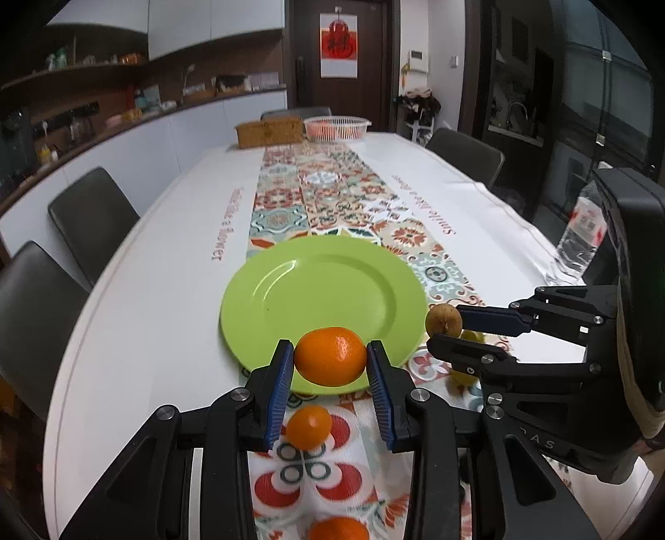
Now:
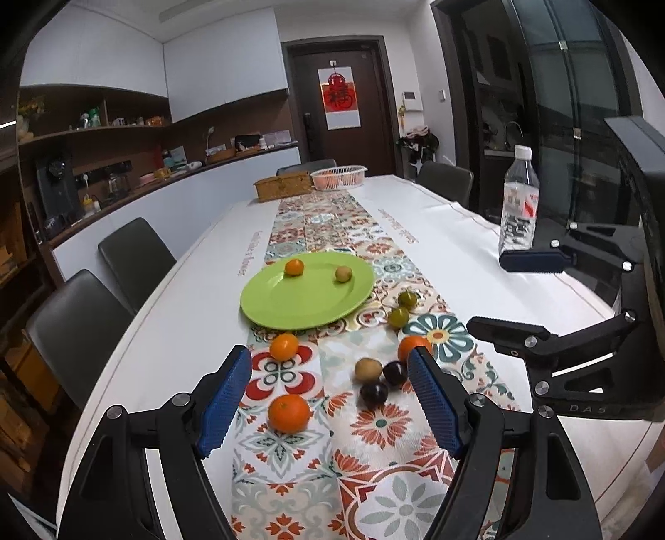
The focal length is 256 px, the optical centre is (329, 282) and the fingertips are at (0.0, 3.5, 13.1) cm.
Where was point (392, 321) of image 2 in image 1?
[457, 376]
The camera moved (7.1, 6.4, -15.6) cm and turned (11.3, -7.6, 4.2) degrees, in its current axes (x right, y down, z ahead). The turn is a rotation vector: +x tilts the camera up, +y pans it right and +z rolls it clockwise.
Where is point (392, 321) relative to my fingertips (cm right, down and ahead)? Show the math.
Match in image 1: (457, 376)
Lens distortion: too large to triangulate
Depth ≈ 31.5 cm
Right of the camera ≈ 8.0 cm
Down from the camera ≈ 5.0 cm
Offset = (right, down, depth) − fingertips = (8.0, 5.0, 31.5) − (0.0, 3.5, 13.1) = (8.0, 1.5, 18.4) cm
Between the fingers? no
